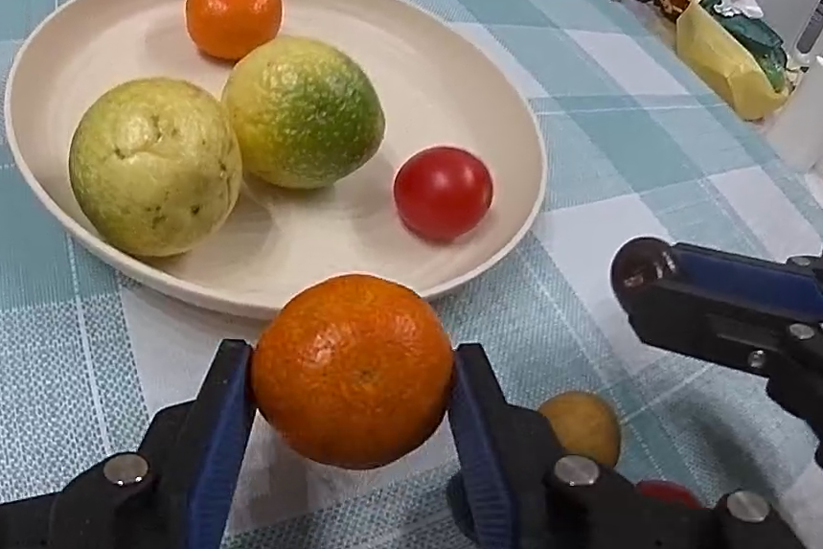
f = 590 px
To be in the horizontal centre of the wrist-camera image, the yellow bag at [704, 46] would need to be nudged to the left.
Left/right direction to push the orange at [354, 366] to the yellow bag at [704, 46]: right.
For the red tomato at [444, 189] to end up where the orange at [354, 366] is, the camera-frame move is 29 millimeters to the left, 34 millimeters down and 79 millimeters back.
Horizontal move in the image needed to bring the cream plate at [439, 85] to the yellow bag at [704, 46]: right.
